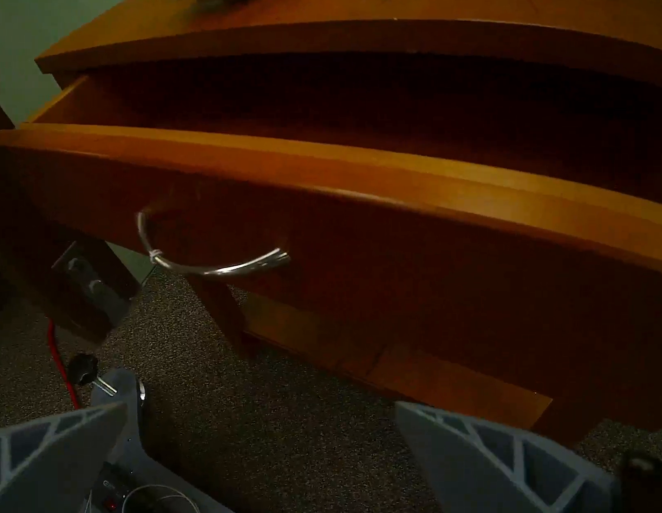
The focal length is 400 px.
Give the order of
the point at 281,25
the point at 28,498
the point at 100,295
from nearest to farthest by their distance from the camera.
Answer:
the point at 28,498
the point at 281,25
the point at 100,295

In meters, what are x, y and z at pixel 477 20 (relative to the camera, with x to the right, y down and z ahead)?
(0.067, -0.106, 0.180)

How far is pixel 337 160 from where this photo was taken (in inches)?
6.49

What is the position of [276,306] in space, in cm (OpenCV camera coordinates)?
(-9.5, 8.8, 71.6)

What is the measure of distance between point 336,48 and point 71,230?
73.8 cm

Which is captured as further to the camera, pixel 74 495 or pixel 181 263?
pixel 181 263

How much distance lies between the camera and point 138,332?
34.01 inches

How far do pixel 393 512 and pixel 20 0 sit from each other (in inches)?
41.95

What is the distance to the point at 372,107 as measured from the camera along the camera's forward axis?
1.082 ft

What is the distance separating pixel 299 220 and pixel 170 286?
0.865 meters

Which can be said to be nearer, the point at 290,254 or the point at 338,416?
the point at 290,254

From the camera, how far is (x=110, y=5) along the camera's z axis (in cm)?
74.9

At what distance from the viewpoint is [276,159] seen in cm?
17.3

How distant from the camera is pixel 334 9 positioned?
0.219m

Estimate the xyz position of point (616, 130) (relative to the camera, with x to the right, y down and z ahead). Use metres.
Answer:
(0.192, -0.086, 0.265)

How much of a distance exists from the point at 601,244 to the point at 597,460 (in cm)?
63.9

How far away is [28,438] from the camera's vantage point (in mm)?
64

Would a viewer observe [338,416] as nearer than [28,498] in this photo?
No

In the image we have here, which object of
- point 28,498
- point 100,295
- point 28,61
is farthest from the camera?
point 100,295

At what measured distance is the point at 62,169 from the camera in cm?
24.2

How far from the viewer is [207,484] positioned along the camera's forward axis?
61.6 cm

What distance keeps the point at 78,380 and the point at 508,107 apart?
68.3 cm

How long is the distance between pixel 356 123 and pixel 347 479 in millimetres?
536
